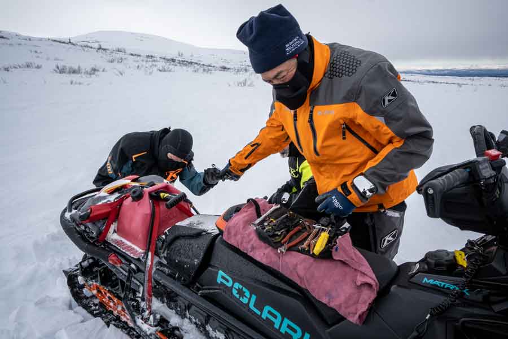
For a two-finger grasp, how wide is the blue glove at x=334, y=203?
0.3 ft.

